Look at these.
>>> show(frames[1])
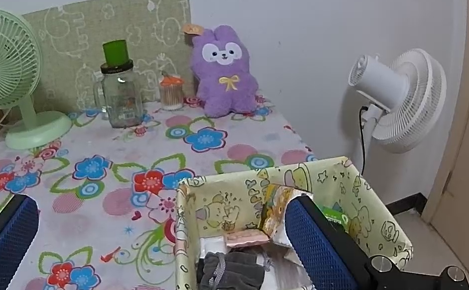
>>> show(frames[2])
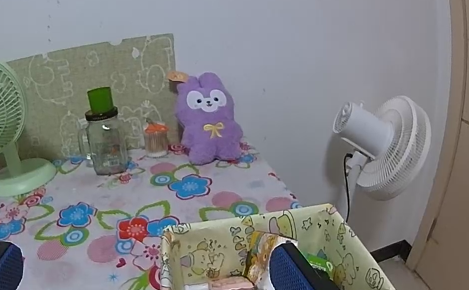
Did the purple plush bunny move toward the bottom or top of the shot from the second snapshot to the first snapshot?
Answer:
top
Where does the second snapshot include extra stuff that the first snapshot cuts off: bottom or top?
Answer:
top
